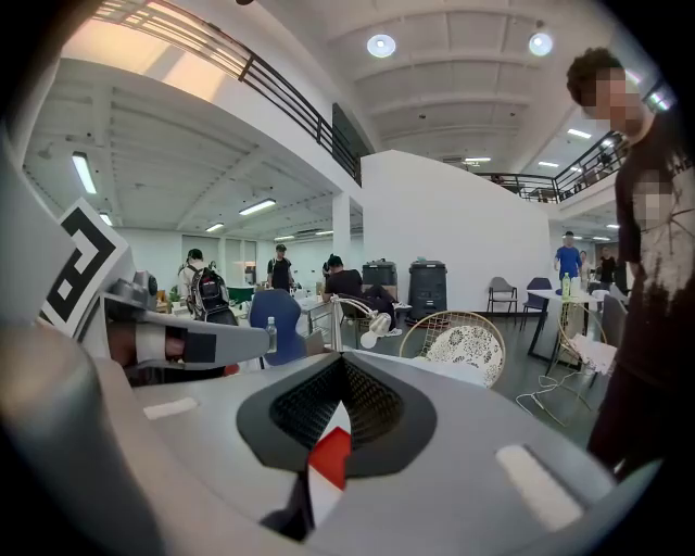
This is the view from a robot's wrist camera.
What's nearer the camera in this picture, the surface at (x=282, y=240) or the surface at (x=426, y=185)? Answer: the surface at (x=426, y=185)
Tell me how far into the scene the surface at (x=335, y=196) sits, measured from the camera. Answer in m. Answer: 2.83 metres
I'd like to know the distance between the surface at (x=386, y=290) and the surface at (x=447, y=264). Answer in m. Answer: 1.39 metres
